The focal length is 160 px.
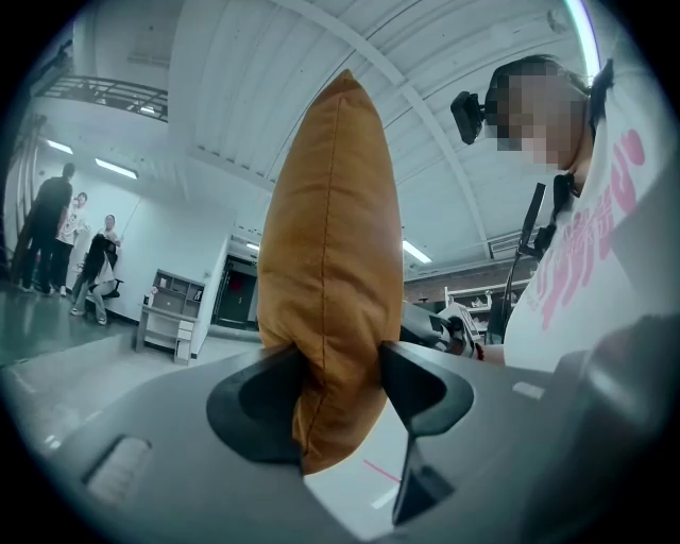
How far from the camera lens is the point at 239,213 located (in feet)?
9.45

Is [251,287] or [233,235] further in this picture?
[251,287]

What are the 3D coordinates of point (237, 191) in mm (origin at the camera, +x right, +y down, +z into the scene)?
(-1785, -1280, 2292)

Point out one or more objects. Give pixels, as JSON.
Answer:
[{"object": "pillow", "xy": [328, 267]}]

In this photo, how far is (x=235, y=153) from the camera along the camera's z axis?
1618 mm

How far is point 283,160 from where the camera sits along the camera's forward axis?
5.828 ft

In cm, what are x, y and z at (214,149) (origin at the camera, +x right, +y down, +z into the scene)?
(-172.0, -158.1, 150.2)

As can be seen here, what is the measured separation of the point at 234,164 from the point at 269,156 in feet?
1.90

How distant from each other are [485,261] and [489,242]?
2.507 ft

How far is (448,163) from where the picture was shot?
5.000 feet

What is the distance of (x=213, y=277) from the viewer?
7.899 feet

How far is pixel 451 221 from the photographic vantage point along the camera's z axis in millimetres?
2498

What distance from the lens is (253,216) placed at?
297.9 cm

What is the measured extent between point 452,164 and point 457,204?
2.903ft

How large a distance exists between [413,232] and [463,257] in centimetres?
180.3

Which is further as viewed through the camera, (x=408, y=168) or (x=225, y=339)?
(x=225, y=339)

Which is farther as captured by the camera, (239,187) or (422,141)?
(239,187)

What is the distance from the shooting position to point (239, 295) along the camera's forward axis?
15.548 feet
